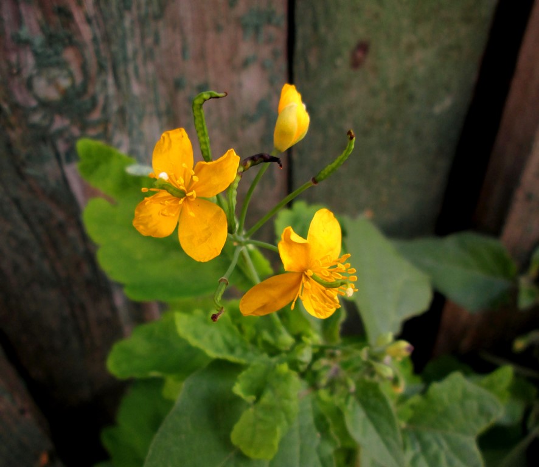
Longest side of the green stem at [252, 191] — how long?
0.015 meters
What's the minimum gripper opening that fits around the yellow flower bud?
0.005 meters
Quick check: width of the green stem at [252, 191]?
0.001 meters
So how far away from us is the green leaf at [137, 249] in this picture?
0.152 meters
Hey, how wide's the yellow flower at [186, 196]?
0.021 meters
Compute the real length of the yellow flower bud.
0.011 meters
